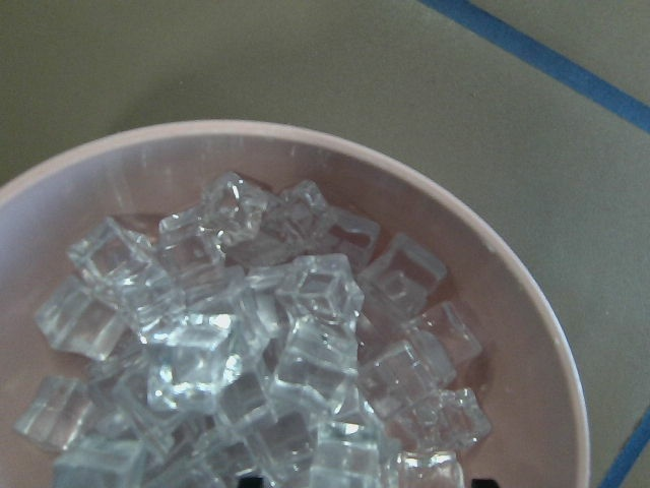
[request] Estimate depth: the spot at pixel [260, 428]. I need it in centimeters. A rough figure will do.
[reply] Around 16 cm
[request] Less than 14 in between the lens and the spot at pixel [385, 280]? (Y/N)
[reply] Y
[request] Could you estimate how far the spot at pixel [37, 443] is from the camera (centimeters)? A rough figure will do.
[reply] Around 18 cm
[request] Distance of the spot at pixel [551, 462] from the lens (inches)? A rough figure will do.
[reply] Around 6 in
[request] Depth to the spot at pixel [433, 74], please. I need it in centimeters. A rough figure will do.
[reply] Around 21 cm
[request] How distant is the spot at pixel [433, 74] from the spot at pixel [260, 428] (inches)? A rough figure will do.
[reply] Around 6 in
